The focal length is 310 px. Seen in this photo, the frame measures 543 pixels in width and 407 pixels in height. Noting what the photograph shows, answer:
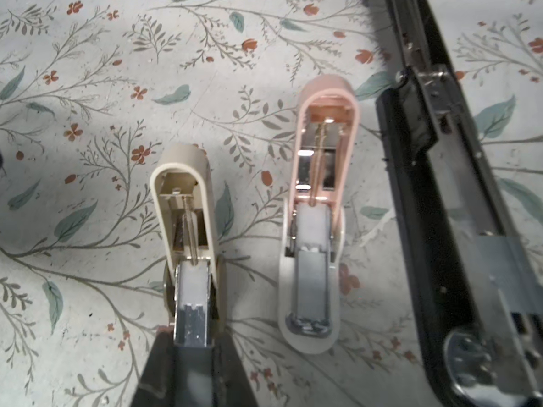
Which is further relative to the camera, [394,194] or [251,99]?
[251,99]

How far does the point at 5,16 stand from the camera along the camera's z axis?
235 millimetres

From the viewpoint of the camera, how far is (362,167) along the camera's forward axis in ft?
0.626

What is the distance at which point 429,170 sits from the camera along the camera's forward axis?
0.169 m

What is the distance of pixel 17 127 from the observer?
19.3 cm

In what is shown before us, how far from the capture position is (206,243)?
13.8cm

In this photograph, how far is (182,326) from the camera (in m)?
0.135

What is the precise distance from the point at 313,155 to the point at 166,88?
0.128 metres

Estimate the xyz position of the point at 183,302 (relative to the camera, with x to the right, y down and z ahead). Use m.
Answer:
(-0.041, 0.042, 0.139)

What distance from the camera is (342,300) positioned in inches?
6.52

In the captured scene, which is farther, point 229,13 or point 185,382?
point 229,13

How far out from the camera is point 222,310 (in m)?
0.153

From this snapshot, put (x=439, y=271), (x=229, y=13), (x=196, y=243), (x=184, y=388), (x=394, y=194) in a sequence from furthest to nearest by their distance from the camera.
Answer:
(x=229, y=13)
(x=394, y=194)
(x=439, y=271)
(x=196, y=243)
(x=184, y=388)

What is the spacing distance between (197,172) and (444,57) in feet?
0.489

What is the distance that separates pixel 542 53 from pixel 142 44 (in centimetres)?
25.9

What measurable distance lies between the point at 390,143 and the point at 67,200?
196 millimetres

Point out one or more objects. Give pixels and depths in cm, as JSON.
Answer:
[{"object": "opened beige stapler", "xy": [184, 221], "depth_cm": 12.9}, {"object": "grey staple strip", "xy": [193, 382], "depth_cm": 8.5}]

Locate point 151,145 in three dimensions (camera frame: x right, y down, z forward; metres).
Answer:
(-0.080, -0.036, 0.192)
